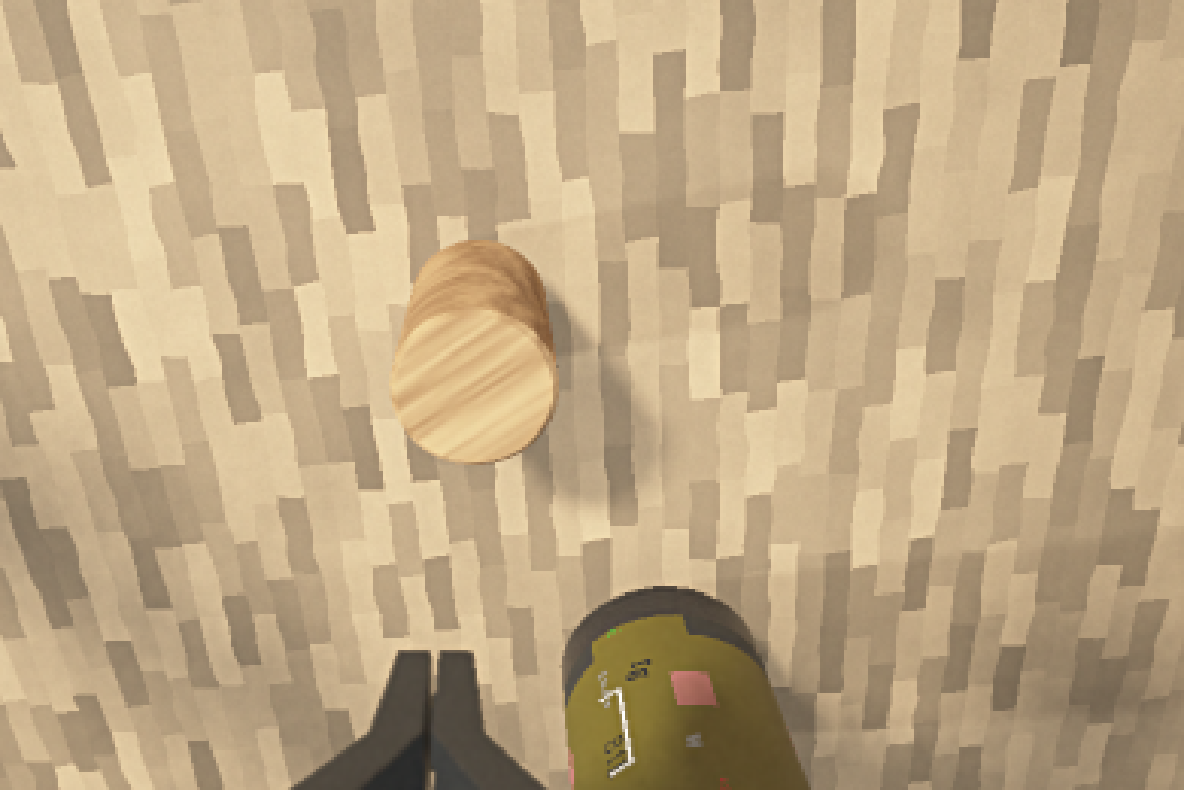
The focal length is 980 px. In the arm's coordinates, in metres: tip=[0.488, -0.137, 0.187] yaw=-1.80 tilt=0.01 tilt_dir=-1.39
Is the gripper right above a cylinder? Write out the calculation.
Cylinder: at (475, 357)
Going straight down, the gripper lands at: (459, 426)
Error right in the image: about 0.004 m
Error up in the image: about 0.017 m
Image right, in the arm's axes = (cos(yaw), sin(yaw)) = (cos(-1.80), sin(-1.80)) = (-0.227, -0.974)
Image up, in the arm's axes = (-sin(yaw), cos(yaw)) = (0.974, -0.227)
Move = error right * image right + error up * image up = 0.004 * (-0.227, -0.974) + 0.017 * (0.974, -0.227) = (0.016, -0.008) m
Goal = tip + move = (0.488, -0.137) + (0.016, -0.008) = (0.504, -0.145) m
Distance to move = sqrt(0.016^2 + (-0.008)^2) = 0.018 m
Lined up (within 0.02 m)? 0.018 < 0.02, so yes
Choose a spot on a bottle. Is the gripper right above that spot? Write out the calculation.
Bottle: at (690, 761)
Going straight down, the gripper lands at: (459, 426)
Error right in the image: about 0.058 m
Error up in the image: about -0.085 m
Image right, in the arm's axes = (cos(yaw), sin(yaw)) = (cos(-1.80), sin(-1.80)) = (-0.227, -0.974)
Image up, in the arm's axes = (-sin(yaw), cos(yaw)) = (0.974, -0.227)
Move = error right * image right + error up * image up = 0.058 * (-0.227, -0.974) + (-0.085) * (0.974, -0.227) = (-0.096, -0.037) m
Goal = tip + move = (0.488, -0.137) + (-0.096, -0.037) = (0.392, -0.174) m
Distance to move = sqrt((-0.096)^2 + (-0.037)^2) = 0.103 m
Lined up (within 0.02 m)? 0.103 >= 0.02, so no
